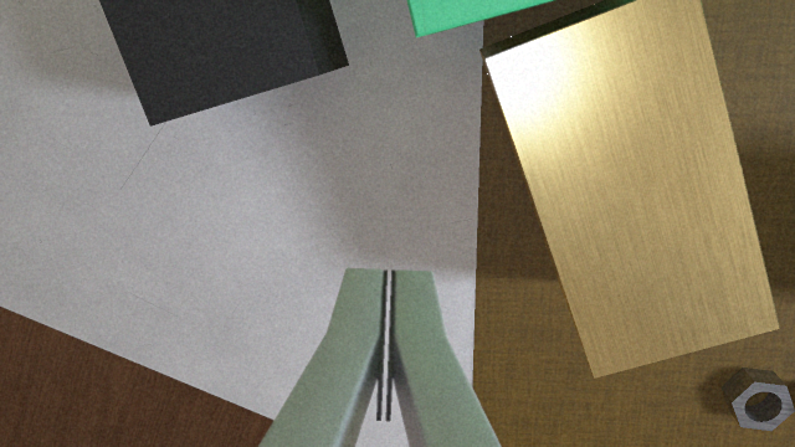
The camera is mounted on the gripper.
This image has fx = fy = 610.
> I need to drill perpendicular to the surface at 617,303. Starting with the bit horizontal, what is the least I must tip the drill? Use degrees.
About 90°
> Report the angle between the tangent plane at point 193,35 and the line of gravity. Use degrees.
About 90°
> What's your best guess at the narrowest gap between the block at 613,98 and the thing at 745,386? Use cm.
About 7.4 centimetres
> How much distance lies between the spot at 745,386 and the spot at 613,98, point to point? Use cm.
About 18.8 centimetres
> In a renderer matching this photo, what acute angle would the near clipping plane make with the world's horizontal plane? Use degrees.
About 19°
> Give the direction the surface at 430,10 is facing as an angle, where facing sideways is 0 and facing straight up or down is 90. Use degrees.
About 90°
